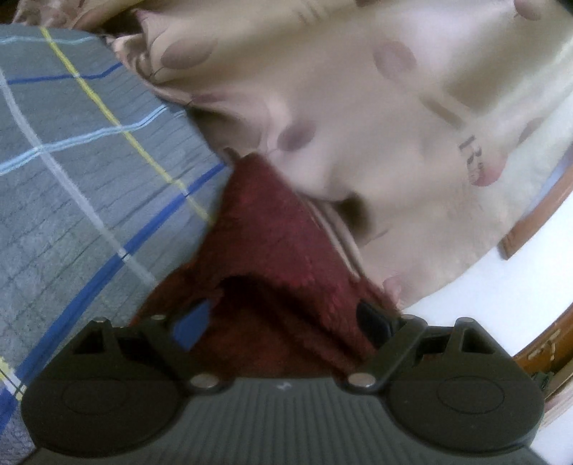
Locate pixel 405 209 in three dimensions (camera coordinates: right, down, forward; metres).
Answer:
(0.203, -0.048, 0.426)

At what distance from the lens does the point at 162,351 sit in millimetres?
71

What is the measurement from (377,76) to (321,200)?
230 millimetres

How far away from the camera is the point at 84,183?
5.75 inches

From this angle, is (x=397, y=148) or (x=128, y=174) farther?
(x=397, y=148)

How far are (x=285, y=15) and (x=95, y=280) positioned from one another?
13.18 inches

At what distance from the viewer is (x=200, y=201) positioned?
0.815 feet

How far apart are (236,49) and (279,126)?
152mm

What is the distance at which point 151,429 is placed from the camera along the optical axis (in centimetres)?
3.8

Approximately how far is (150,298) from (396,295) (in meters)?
0.50

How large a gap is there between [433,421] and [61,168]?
22.8 cm

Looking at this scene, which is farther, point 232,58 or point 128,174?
point 232,58

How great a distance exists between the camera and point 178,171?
9.72 inches

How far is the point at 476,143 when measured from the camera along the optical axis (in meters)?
0.32

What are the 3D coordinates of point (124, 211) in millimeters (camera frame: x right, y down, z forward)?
(-116, -19, 167)

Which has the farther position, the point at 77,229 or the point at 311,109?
the point at 311,109

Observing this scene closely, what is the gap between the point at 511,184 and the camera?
1.324ft

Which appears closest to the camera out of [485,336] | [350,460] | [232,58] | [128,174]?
[350,460]

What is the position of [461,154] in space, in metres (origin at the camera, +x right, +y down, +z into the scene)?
(0.267, -0.127, 0.331)

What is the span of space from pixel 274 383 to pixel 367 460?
0.03 metres

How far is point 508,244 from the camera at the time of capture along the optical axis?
473mm

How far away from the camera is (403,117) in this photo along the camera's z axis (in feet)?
1.18

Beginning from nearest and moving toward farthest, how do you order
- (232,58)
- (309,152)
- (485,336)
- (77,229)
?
1. (485,336)
2. (77,229)
3. (232,58)
4. (309,152)
